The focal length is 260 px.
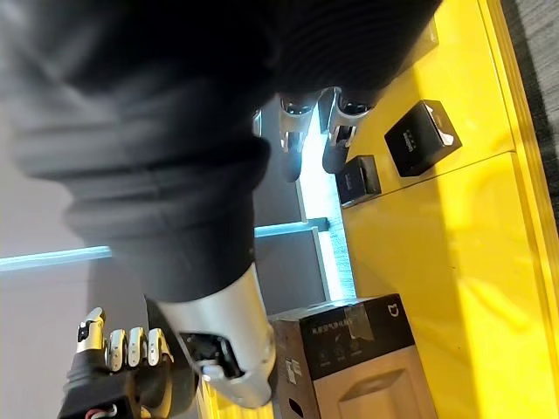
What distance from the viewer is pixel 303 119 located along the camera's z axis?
0.154 m

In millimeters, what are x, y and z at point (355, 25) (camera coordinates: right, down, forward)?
(21, -49, 67)

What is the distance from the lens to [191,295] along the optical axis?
0.089 metres

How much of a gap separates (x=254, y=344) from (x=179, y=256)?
0.054 metres

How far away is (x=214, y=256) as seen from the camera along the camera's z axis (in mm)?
82

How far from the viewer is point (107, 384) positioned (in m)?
0.212

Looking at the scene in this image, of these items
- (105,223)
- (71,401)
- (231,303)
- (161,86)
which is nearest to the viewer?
(161,86)

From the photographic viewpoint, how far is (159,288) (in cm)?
8.7

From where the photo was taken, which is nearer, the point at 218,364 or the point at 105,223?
the point at 105,223

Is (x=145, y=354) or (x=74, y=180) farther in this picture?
(x=145, y=354)

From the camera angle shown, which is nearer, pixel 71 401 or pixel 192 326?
pixel 192 326

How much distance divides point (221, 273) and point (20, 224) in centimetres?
94.6

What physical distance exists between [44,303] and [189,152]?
918mm

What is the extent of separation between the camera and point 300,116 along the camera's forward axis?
15.0 centimetres

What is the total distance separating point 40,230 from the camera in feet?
2.445

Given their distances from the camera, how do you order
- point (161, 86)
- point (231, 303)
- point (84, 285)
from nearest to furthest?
point (161, 86) → point (231, 303) → point (84, 285)

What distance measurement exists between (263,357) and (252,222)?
0.064 m

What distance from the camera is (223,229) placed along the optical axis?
0.078m

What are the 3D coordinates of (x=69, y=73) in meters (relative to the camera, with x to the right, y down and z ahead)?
(-0.034, -0.025, 0.045)

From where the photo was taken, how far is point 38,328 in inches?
27.49

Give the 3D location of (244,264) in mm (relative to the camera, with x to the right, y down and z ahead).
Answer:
(-9, 16, 91)

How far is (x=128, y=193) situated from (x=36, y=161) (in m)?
0.019
